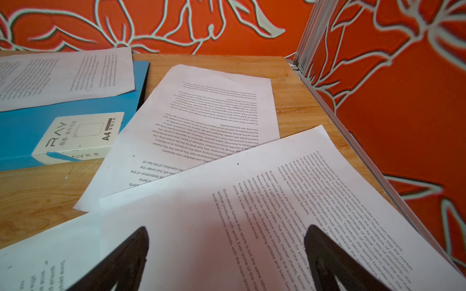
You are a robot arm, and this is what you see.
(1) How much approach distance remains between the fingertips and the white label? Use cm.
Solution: 11.8
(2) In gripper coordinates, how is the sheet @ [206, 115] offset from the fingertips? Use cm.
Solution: left by 3.1, up by 0.2 and forward by 19.2
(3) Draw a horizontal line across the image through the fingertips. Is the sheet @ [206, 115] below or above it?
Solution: above
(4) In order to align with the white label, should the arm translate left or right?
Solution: left
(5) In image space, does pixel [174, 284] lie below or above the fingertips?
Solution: below
